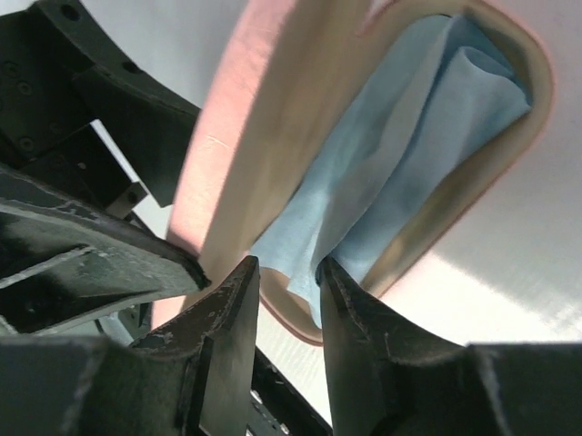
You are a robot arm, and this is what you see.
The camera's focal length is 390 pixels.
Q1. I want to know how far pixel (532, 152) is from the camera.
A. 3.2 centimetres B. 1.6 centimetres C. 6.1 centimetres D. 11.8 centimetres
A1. D

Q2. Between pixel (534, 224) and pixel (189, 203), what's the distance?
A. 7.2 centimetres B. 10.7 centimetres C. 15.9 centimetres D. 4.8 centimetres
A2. B

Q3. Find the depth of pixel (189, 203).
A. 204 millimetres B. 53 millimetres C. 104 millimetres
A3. C

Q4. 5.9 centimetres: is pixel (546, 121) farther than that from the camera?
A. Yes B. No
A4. A

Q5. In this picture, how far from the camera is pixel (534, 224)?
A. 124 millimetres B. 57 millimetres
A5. A

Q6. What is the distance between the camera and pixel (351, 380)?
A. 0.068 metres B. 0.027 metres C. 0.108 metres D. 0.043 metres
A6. A

